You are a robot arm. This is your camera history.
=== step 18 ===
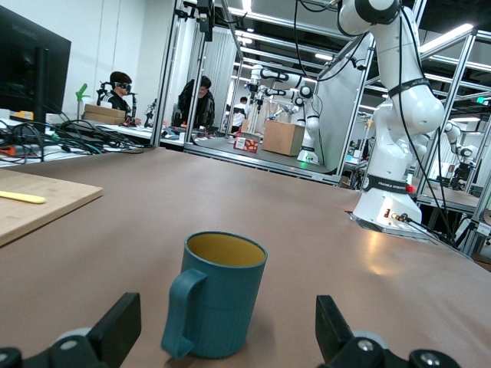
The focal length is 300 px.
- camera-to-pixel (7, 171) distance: 62 centimeters
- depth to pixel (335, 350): 11 centimeters
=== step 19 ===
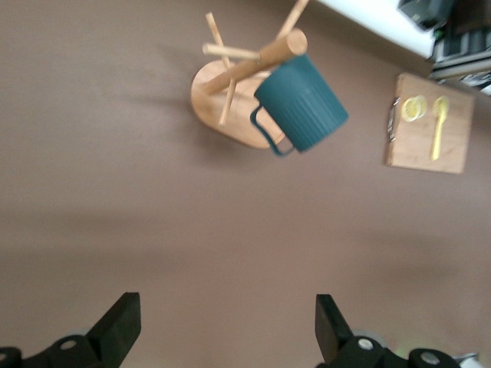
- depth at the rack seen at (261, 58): 35 centimeters
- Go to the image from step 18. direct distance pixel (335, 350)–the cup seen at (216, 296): 15 centimeters
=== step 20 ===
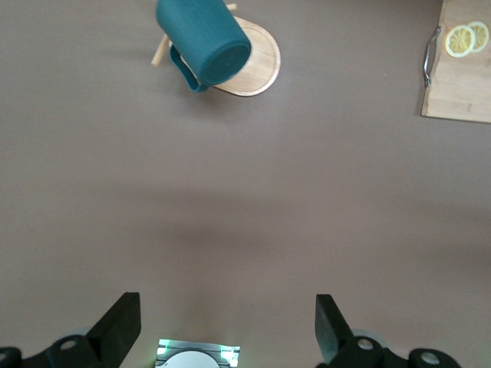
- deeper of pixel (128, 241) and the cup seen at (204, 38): pixel (128, 241)
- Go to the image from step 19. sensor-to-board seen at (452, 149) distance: 87 centimeters
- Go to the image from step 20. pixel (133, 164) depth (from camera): 61 centimeters
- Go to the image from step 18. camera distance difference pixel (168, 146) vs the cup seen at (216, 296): 188 centimeters
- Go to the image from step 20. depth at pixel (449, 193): 68 centimeters
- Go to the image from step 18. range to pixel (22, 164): 75 centimeters
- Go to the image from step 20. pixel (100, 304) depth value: 67 centimeters
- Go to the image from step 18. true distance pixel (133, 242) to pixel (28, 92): 95 centimeters
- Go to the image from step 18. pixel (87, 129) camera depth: 132 centimeters
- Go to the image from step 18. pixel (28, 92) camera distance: 105 centimeters
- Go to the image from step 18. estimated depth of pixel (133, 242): 46 centimeters
